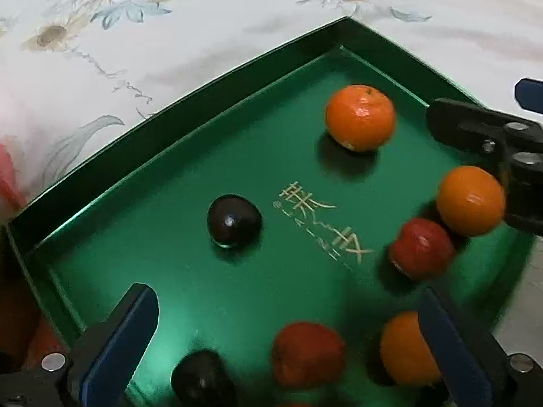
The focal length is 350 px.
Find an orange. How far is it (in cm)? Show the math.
Position in the image: (357, 113)
Opposite edges: (325, 118), (395, 118)
Apparent size = 395 - 325 = 70 px
Actual size: about 4.4 cm
Depth = focal length * actual size / apparent size = 350 * 4.4 / 70 = 22.0 cm
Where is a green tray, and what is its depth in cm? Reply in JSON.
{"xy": [125, 219], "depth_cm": 18.9}
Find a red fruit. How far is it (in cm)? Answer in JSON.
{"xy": [306, 354], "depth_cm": 13.6}
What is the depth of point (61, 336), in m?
0.12
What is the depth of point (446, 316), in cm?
8.6
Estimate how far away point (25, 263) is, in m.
0.14
